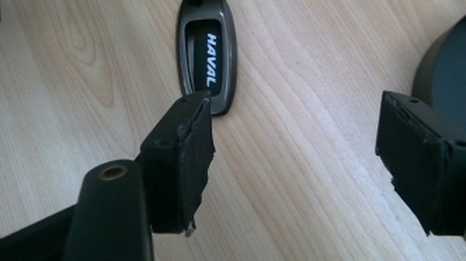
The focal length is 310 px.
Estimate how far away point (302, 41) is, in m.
0.220
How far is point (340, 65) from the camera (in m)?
0.215
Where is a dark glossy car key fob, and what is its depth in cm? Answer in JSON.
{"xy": [207, 35], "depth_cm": 20.7}
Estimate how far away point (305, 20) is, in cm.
22.4
